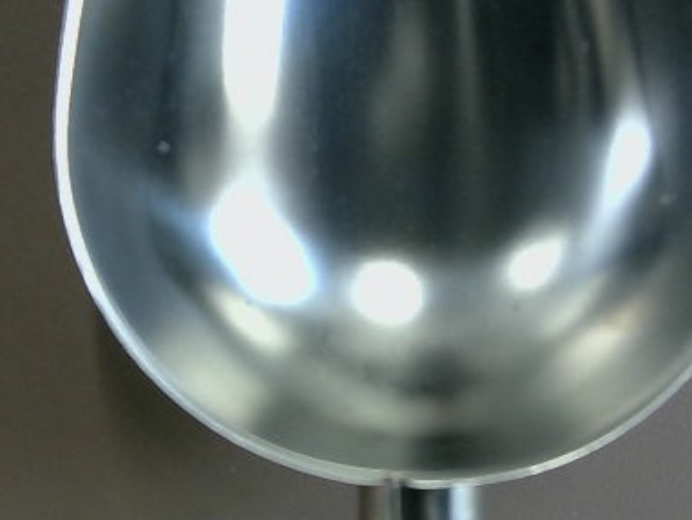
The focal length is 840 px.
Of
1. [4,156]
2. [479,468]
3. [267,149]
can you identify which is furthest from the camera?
[4,156]

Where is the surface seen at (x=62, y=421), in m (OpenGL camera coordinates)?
(-0.055, -0.031, -0.160)

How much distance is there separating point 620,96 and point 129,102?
2.88 inches

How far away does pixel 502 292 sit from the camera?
0.420 ft

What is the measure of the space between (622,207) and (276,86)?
5.6 centimetres

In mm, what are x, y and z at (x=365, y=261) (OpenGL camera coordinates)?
(3, 0, -131)

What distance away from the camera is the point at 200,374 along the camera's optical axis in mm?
113

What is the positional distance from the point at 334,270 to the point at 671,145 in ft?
0.18

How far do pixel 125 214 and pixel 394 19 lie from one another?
5.3cm

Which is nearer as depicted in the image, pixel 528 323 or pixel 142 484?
pixel 528 323

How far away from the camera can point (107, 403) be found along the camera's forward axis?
0.16 metres

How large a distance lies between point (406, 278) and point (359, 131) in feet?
0.08

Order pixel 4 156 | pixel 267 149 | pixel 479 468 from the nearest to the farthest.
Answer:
pixel 479 468 < pixel 267 149 < pixel 4 156

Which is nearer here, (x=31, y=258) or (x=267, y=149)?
(x=267, y=149)

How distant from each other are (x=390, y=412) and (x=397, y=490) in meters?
0.01

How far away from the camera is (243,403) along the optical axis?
0.372 ft

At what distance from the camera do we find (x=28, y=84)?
154mm

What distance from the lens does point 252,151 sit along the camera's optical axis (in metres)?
0.13

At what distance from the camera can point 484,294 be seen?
0.421ft

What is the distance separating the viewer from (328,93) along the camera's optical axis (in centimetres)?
13.5

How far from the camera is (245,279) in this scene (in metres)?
0.12

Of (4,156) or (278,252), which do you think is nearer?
(278,252)

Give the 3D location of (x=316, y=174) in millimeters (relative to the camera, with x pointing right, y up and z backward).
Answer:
(-5, 13, -133)
